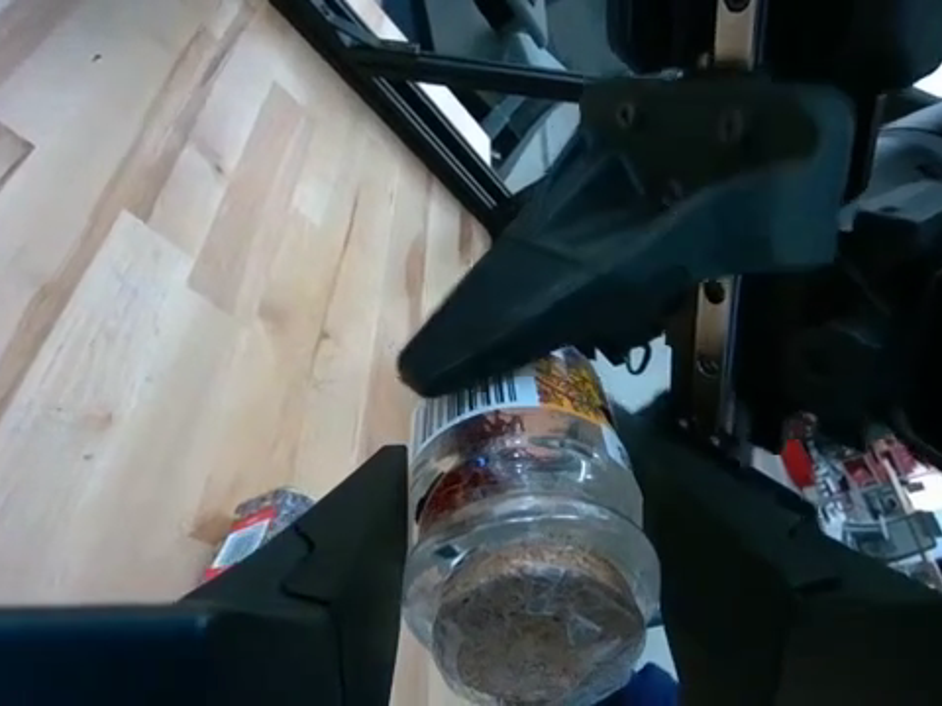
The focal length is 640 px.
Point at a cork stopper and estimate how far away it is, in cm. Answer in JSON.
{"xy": [538, 634], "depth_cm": 8.1}
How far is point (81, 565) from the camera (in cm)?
23.5
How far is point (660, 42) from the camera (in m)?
0.131
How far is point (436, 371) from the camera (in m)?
0.109
